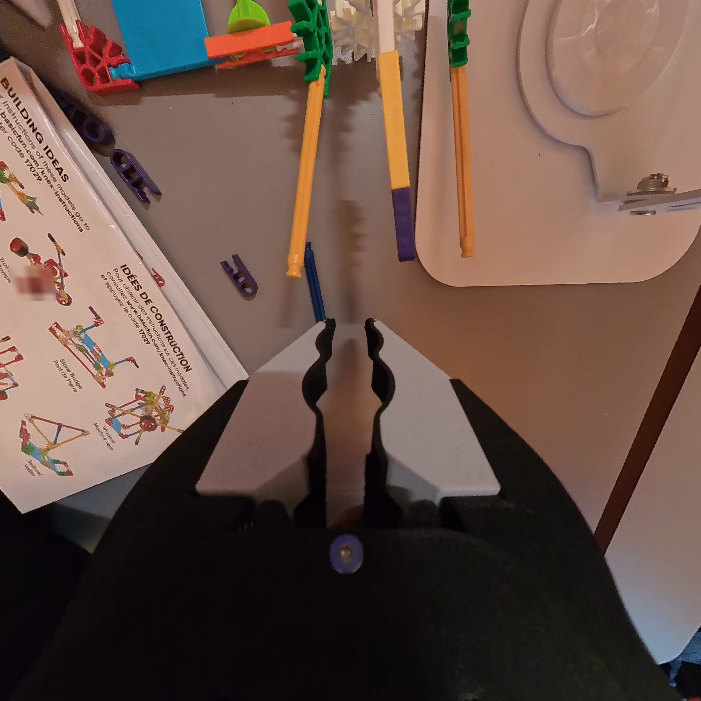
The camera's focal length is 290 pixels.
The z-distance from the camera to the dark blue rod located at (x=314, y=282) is 17.1 cm.
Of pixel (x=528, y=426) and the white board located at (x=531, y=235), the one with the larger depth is pixel (x=528, y=426).
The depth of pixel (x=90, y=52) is 12.8 cm.
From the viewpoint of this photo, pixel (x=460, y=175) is 13.1 cm away.
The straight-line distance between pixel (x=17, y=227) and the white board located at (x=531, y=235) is 26.6 cm.
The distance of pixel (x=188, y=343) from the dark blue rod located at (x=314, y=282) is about 7.8 cm.
